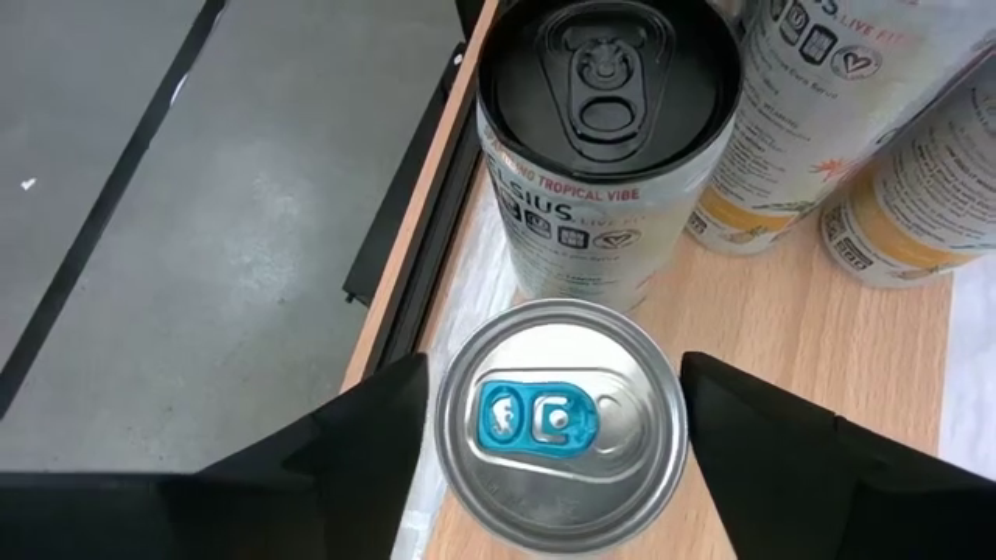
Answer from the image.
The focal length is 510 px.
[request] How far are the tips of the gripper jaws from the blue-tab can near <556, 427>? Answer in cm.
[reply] 1.2 centimeters.
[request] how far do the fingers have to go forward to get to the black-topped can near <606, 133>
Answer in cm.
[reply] 0.8 centimeters.
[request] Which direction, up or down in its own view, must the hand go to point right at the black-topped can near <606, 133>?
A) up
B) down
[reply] A
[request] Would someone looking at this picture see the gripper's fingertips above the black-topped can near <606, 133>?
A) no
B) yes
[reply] A
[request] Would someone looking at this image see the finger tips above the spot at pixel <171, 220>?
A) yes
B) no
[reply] B
